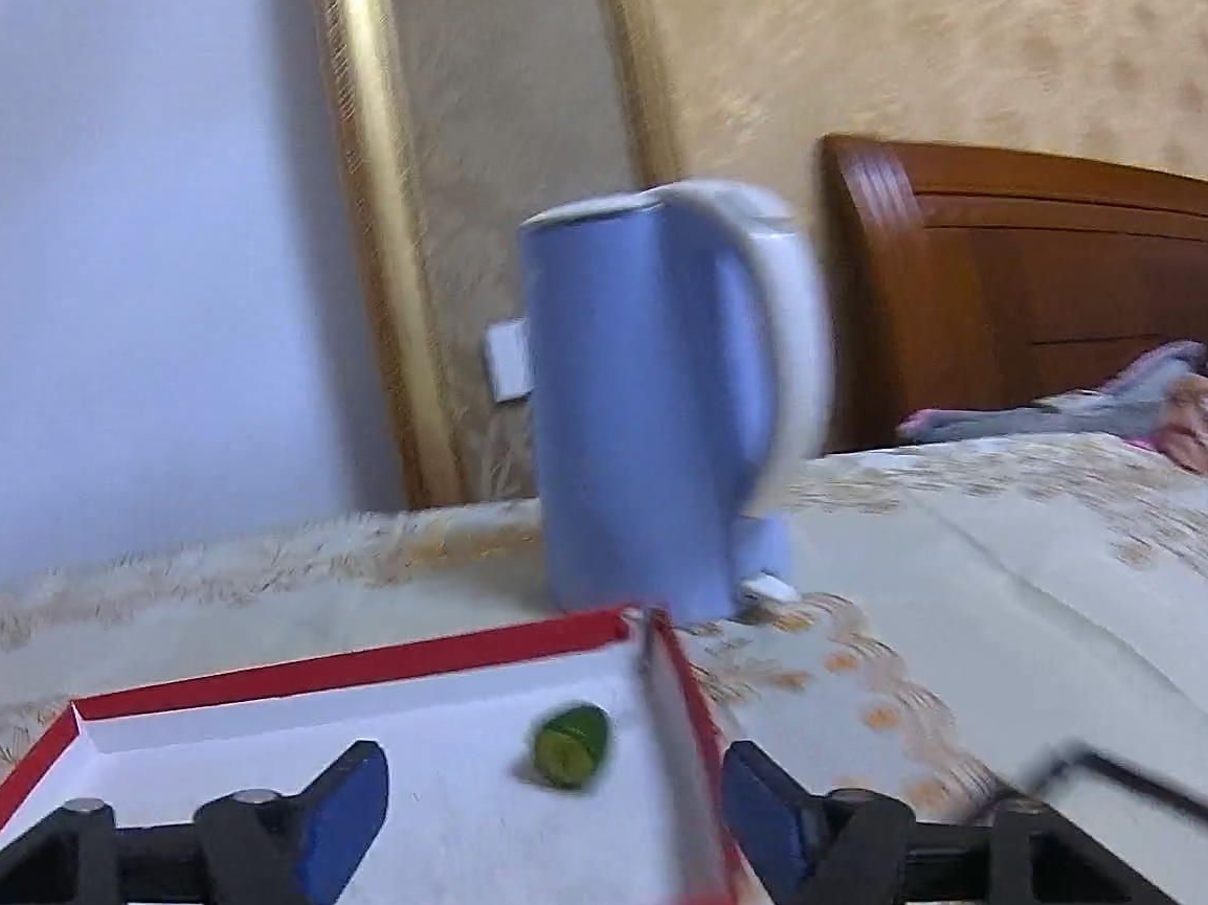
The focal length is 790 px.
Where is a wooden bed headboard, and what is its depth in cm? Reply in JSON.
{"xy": [991, 275], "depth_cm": 95.3}
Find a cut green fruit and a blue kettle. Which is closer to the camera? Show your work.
Cut green fruit: pixel (573, 743), depth ≈ 29.3 cm
Blue kettle: pixel (677, 304), depth ≈ 37.3 cm
Comparison: 29.3 < 37.3
Closer: cut green fruit
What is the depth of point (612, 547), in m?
0.419
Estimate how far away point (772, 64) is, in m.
0.904
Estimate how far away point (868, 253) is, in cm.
93.4
